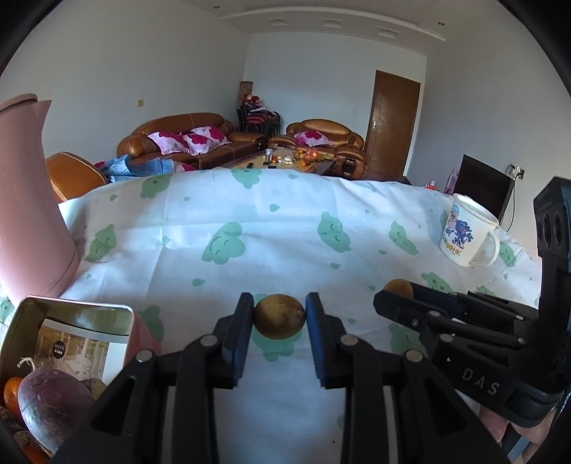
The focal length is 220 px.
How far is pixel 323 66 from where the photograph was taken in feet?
9.803

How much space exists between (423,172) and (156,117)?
4073mm

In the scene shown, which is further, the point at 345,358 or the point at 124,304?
the point at 124,304

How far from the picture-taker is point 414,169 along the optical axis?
10.694ft

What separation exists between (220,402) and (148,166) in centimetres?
147.6

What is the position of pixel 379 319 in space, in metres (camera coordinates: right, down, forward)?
(0.095, 0.072, 0.183)

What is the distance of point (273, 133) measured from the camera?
3.681 meters

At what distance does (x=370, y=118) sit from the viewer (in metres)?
3.287

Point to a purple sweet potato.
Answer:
(53,403)

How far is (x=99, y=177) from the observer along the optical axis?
77.6 cm

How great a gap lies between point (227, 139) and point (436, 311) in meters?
3.212

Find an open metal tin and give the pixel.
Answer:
(76, 314)

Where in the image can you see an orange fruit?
(12,392)

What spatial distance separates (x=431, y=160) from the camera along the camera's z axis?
102.09 inches

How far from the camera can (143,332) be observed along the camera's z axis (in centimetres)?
11.2

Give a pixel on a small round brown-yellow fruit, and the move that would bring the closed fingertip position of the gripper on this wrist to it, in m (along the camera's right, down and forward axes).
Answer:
(279, 315), offset (0.000, 0.001, -0.025)

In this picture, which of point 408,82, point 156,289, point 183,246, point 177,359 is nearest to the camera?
point 177,359

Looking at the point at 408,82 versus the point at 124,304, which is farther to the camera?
the point at 408,82

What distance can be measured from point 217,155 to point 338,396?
2.517 m

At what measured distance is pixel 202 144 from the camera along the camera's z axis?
223.6cm

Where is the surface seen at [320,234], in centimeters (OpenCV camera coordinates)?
(5.6, -1.3, 29.1)
